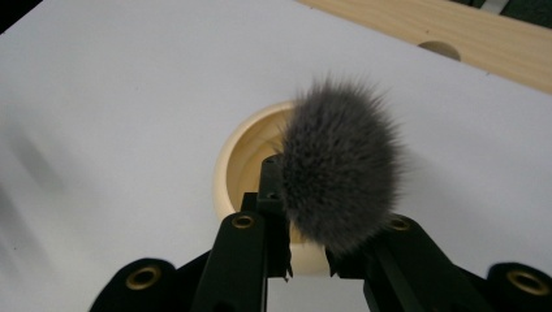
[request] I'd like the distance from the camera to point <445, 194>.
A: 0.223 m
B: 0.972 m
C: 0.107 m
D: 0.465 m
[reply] A
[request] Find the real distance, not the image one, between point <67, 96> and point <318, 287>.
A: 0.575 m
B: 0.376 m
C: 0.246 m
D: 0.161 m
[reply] B
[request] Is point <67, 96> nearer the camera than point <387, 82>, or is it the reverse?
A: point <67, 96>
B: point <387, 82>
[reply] B
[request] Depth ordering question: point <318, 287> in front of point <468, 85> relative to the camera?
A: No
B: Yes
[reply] B
